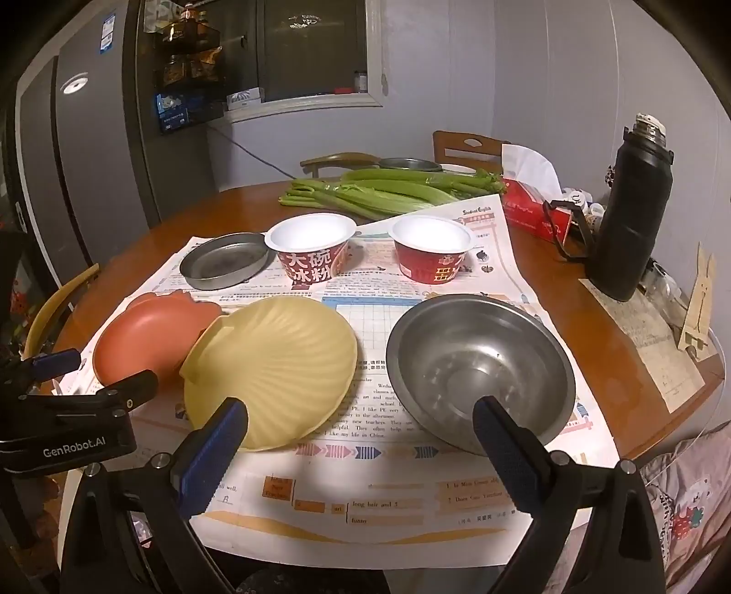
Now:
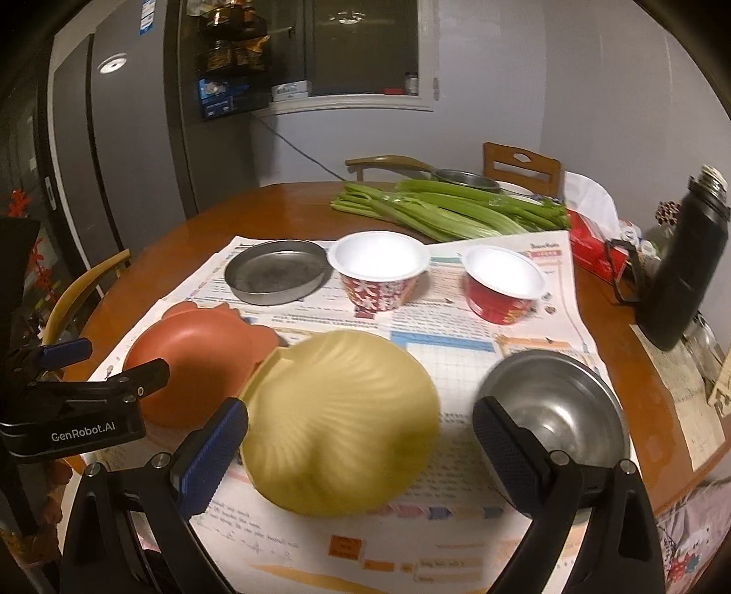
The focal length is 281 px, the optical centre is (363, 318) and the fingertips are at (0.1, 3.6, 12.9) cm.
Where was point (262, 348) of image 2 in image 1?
[207, 319]
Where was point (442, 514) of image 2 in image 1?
[370, 454]
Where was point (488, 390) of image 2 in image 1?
[402, 332]
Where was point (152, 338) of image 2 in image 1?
[116, 330]
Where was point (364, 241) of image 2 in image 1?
[298, 222]
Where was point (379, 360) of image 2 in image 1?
[307, 318]
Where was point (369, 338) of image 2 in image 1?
[299, 302]
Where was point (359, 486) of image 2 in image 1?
[286, 427]
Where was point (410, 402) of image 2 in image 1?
[334, 351]
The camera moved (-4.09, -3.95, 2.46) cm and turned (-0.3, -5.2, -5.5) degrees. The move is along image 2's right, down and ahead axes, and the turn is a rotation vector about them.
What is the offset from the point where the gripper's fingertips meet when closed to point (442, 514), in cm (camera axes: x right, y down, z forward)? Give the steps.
Same point in image 1: (370, 454)
Lens distortion: too large to triangulate
Depth ≈ 14.8 cm
Right of the camera ≈ 5.3 cm
Down from the camera ≈ 13.0 cm
Offset = (right, down, depth) - fingertips = (5.3, 13.0, 14.8) - (0.1, 3.6, 12.9) = (5.2, 9.4, 1.9) cm
Would closing now pinch that exact spot? no
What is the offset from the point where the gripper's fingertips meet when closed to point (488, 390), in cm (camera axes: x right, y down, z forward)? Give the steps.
Same point in image 1: (402, 332)
Lens distortion: too large to triangulate
Depth ≈ 17.7 cm
Right of the camera ≈ 8.7 cm
Down from the camera ≈ 5.0 cm
Offset = (right, down, depth) - fingertips = (8.7, 5.0, 17.7) - (0.1, 3.6, 12.9) = (8.6, 1.4, 4.8) cm
Would closing now pinch that exact spot? no
